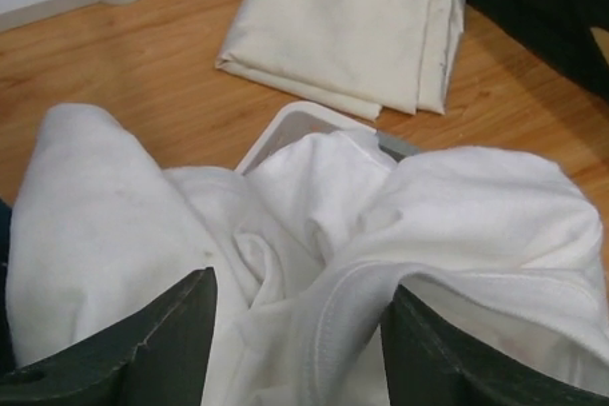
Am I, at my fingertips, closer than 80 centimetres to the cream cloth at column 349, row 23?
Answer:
yes
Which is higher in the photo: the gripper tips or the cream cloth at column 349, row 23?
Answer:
the cream cloth at column 349, row 23
